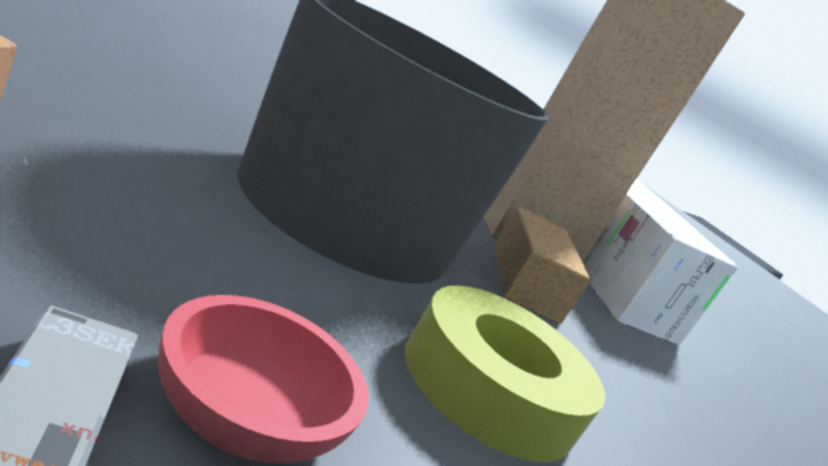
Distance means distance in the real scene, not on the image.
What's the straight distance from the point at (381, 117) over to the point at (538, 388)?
0.10 meters
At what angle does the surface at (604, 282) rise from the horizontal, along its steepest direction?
90 degrees
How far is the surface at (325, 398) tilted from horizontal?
54 degrees
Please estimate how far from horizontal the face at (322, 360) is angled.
76 degrees
